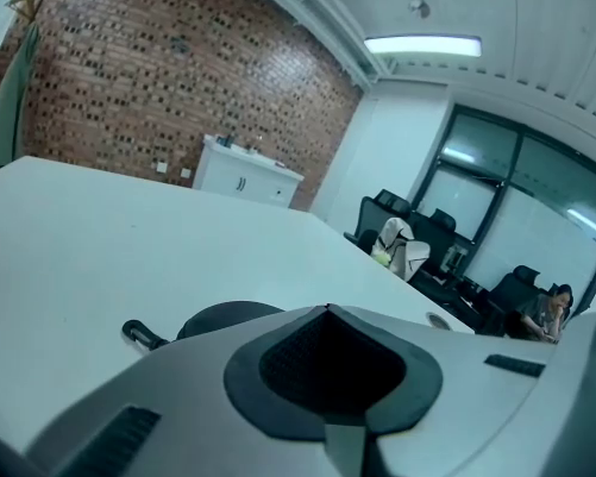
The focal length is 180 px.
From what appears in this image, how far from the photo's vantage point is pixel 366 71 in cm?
193.2

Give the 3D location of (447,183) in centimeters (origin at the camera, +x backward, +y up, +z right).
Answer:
(-168.3, 63.8, 182.7)

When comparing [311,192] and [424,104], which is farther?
[311,192]

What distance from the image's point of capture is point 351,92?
208.3 centimetres

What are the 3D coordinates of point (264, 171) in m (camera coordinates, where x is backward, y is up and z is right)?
(-1.643, 0.631, -0.329)

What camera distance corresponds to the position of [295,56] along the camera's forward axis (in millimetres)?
1444

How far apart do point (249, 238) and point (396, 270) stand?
111.9 centimetres

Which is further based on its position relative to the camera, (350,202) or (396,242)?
(350,202)

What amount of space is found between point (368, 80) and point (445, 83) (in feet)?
3.624

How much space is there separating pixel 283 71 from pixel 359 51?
4.165ft

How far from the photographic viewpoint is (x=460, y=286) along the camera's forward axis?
152.4cm

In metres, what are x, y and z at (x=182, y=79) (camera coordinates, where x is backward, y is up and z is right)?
(-1.116, 1.359, -1.088)

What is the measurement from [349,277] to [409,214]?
1.392 meters

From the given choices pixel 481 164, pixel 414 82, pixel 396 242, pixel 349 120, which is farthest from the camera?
pixel 349 120

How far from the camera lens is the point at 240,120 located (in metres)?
1.642

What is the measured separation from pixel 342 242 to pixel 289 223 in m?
0.163

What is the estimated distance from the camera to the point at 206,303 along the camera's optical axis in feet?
0.574

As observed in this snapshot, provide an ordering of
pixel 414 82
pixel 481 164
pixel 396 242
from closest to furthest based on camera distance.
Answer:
1. pixel 396 242
2. pixel 481 164
3. pixel 414 82

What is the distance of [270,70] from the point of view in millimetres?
1444

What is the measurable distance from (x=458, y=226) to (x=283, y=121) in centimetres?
245.5

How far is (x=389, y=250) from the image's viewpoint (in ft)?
3.810

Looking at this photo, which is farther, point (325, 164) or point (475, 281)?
point (325, 164)

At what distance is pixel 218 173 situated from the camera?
141.8 centimetres
